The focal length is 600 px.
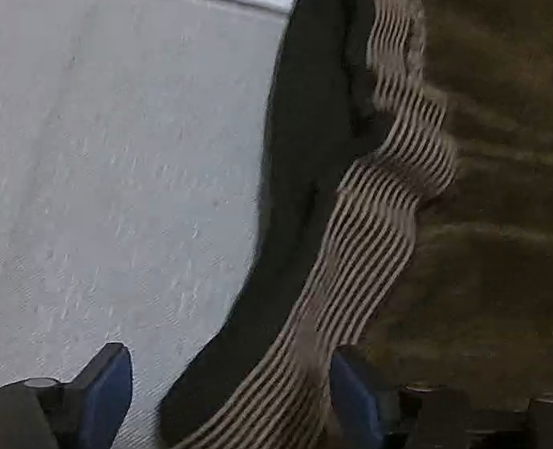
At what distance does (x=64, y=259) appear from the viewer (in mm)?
207

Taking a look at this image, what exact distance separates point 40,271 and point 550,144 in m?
0.228

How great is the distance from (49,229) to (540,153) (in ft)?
0.698

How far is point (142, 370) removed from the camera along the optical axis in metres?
0.199

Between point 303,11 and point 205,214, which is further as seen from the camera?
point 303,11

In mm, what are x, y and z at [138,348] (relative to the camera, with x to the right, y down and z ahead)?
(-48, 43, 202)

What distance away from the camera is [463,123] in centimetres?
25.0

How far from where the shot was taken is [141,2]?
25.5cm

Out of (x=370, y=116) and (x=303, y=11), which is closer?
(x=370, y=116)

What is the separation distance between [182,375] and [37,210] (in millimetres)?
84

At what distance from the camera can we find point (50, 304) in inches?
7.86

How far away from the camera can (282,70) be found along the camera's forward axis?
0.256m

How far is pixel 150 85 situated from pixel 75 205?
6.1 centimetres

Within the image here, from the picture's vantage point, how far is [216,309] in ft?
0.706

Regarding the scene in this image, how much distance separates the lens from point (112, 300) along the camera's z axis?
0.207 metres

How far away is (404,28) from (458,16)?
44 mm

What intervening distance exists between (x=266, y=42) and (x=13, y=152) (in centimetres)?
12.2

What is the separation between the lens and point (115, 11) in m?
0.250

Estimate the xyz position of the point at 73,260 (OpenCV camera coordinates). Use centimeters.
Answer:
(-7.3, 1.3, 20.8)

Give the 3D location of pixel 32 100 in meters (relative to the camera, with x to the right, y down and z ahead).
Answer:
(-0.099, -0.051, 0.225)
